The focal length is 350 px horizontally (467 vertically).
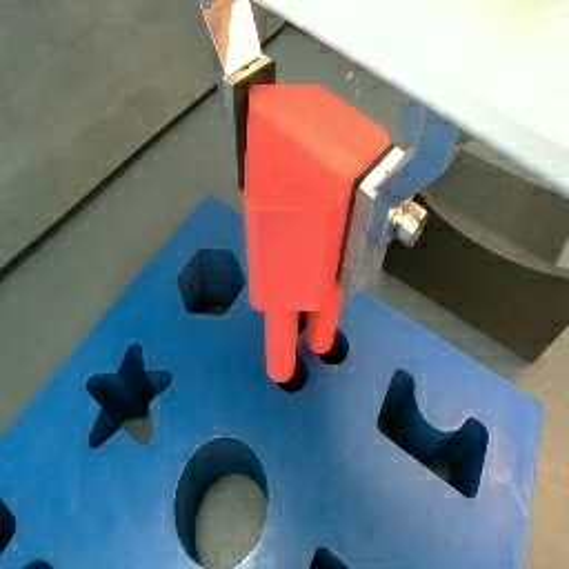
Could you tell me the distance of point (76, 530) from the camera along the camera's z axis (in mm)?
153

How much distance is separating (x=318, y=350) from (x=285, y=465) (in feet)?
0.15

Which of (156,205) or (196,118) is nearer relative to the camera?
(156,205)

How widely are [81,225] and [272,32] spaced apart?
316 mm

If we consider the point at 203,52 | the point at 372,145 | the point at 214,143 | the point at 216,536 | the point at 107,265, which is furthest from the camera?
the point at 203,52

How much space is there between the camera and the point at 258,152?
0.398 ft

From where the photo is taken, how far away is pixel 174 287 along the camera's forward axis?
21.5cm

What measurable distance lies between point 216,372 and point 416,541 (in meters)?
0.11

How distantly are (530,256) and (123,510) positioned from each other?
12.67 inches

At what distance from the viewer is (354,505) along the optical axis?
0.518 ft

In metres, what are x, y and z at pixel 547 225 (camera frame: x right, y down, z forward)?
(0.218, -0.037, 0.279)

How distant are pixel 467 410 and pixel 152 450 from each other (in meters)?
0.16

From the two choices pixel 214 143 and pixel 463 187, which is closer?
pixel 463 187

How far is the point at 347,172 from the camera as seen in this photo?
0.11 m

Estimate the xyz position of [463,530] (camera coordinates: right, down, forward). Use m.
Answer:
(0.082, 0.081, 0.153)

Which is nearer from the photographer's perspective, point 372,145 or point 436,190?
point 372,145

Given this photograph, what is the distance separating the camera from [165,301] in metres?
0.21

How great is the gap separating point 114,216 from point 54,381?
15.3cm

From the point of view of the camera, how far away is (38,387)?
0.24m

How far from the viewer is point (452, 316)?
10.46 inches

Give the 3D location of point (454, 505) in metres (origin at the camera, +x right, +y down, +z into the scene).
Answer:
(0.081, 0.075, 0.157)

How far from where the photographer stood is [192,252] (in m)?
0.23

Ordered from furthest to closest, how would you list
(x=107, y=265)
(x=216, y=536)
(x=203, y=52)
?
(x=203, y=52) → (x=107, y=265) → (x=216, y=536)
